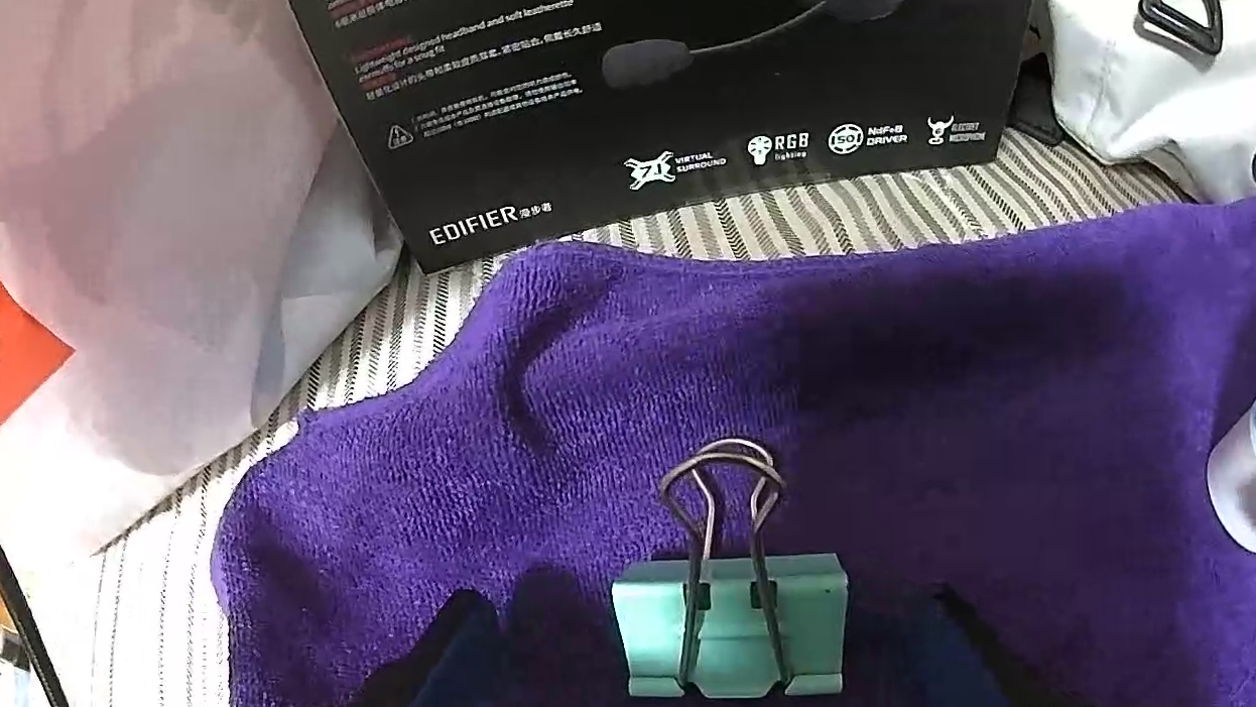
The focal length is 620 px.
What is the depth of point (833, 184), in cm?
19.0
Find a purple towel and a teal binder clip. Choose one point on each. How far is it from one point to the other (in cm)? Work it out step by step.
Purple towel: pixel (1001, 418), depth ≈ 13.4 cm
Teal binder clip: pixel (755, 622), depth ≈ 10.2 cm
Gap in the image plane ≈ 7.1 cm
Depth gap = 13.4 - 10.2 = 3.2 cm
Total distance = √(gap in the image plane² + depth gap²) = √(7.1² + 3.2²) = 7.8 cm
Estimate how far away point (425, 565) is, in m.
0.116
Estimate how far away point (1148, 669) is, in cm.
10.2
